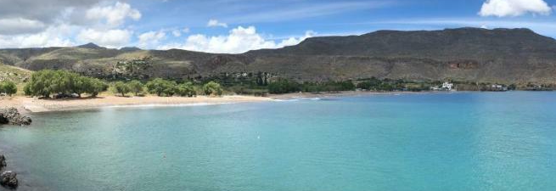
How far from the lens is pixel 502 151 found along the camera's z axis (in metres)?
46.6

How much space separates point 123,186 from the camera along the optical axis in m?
32.8

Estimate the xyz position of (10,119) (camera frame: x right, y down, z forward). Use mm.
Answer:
(-36224, 3095, 67197)

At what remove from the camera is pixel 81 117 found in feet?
261

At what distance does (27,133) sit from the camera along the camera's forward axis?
58.4 metres

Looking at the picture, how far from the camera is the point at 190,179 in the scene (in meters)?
35.5

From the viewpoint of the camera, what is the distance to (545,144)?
50483 millimetres

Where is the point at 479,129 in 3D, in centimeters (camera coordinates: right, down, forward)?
(2930, 487, 6497)

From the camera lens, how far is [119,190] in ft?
104

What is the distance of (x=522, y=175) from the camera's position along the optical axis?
35.6m

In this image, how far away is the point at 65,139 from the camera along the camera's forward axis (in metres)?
54.1
